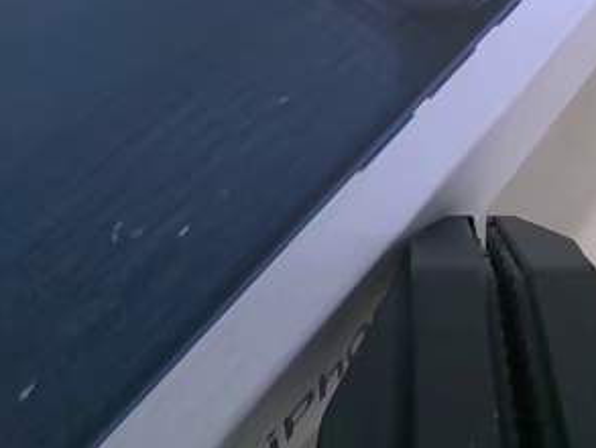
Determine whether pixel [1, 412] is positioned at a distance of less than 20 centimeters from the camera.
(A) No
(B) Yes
B

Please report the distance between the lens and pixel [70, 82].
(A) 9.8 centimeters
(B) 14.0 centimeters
A

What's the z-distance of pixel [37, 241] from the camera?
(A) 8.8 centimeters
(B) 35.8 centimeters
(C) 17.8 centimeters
A

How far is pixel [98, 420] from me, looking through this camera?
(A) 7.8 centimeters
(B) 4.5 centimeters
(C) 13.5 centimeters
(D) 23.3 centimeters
A

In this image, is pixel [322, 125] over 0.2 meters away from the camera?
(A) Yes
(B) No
B

